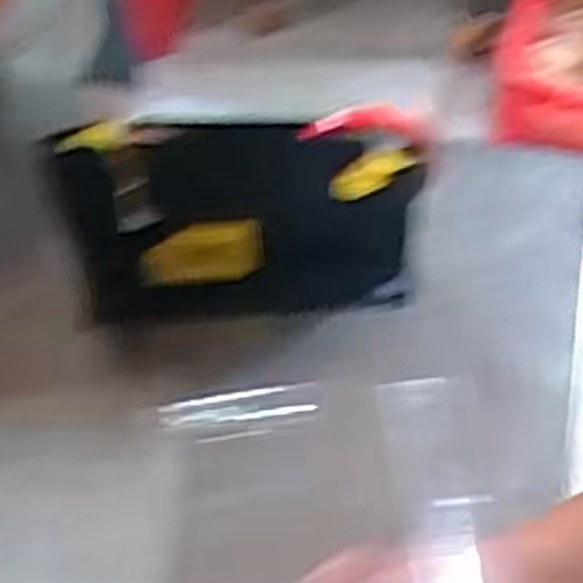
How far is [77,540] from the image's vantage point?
58.4cm

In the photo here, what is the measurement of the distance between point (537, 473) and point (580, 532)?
0.281m

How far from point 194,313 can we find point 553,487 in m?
0.239

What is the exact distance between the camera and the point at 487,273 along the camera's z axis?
682 millimetres

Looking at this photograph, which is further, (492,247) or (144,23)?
(144,23)

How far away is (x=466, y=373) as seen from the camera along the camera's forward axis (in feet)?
2.178

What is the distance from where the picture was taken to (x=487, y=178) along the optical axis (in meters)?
0.699

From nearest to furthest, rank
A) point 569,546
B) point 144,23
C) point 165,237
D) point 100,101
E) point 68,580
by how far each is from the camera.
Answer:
point 569,546 < point 68,580 < point 165,237 < point 100,101 < point 144,23

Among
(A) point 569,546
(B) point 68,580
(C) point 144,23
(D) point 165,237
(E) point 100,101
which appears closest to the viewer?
(A) point 569,546

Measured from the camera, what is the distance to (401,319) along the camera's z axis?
666 mm

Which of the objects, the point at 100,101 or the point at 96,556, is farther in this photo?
the point at 100,101

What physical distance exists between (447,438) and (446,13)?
129.7cm

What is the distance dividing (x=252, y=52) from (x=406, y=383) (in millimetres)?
1195

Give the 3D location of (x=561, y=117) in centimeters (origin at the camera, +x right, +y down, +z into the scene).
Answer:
(35.6, -23.1, 141.5)

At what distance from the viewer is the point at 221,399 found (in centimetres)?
62.8

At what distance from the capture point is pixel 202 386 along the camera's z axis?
2.082 feet

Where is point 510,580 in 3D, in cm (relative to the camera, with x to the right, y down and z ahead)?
(7.1, 9.4, 36.1)

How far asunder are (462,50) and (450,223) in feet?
3.266

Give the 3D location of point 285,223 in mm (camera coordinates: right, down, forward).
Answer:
(-4, -42, 654)

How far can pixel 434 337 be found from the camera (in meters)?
0.667

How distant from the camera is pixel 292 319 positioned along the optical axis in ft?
2.192

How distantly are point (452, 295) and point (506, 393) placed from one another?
0.222 ft

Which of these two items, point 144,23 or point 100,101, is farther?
point 144,23
